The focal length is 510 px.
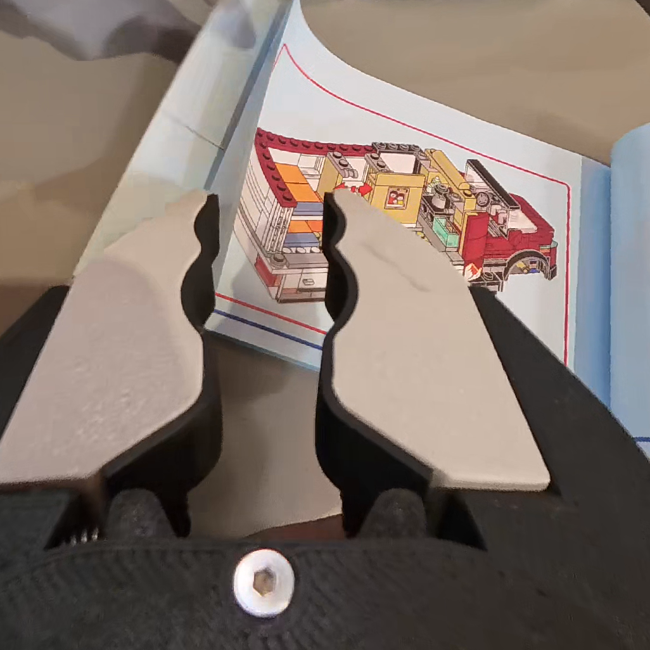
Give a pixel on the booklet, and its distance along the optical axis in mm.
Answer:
[415,116], 208 mm

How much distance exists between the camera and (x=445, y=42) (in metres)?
0.228

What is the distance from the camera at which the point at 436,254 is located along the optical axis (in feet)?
0.342

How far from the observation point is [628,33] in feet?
0.882

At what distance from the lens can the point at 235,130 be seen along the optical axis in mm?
175

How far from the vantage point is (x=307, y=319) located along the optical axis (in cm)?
17.1

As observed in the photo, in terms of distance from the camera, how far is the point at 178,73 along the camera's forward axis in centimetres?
16.9

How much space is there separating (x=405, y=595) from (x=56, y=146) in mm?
171

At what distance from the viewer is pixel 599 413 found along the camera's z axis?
3.10 inches

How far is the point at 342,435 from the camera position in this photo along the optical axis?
0.248ft

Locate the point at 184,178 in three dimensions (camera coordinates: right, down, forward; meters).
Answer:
(-0.050, -0.052, 0.169)

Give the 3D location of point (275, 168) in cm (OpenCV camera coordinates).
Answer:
(-1.9, -5.9, 18.1)
